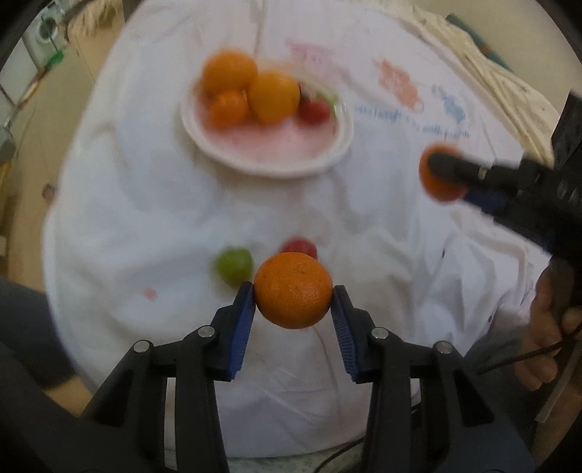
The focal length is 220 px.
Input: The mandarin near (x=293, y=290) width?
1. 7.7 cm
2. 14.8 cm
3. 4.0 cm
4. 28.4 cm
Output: 3. 4.0 cm
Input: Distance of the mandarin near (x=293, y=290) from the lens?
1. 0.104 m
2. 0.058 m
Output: 1. 0.104 m
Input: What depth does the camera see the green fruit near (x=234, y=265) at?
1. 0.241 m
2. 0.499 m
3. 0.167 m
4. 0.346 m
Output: 3. 0.167 m
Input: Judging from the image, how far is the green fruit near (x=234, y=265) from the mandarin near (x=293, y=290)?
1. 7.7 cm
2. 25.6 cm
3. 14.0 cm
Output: 1. 7.7 cm
